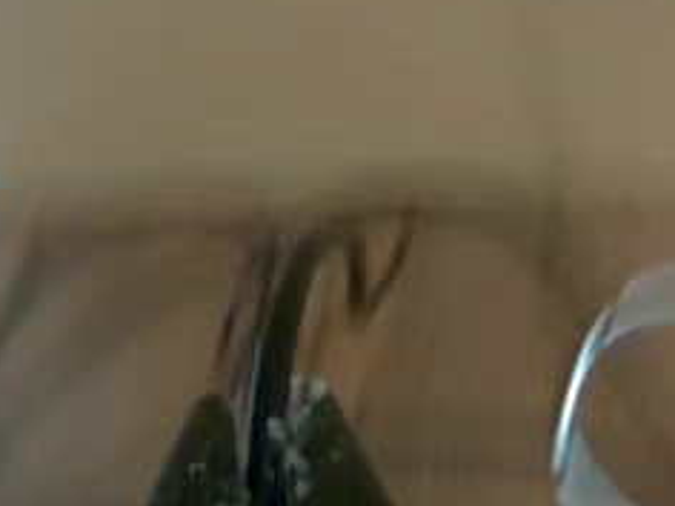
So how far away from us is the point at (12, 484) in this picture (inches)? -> I'd estimate 18.5 inches.
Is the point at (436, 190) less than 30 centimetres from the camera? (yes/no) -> no
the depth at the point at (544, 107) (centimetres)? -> 44.4 centimetres from the camera.
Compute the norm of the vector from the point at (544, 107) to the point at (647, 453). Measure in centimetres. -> It's about 16.1 centimetres.
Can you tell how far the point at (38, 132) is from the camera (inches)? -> The camera is 22.6 inches from the point at (38, 132).
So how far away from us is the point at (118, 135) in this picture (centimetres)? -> It's roughly 55.2 centimetres from the lens.
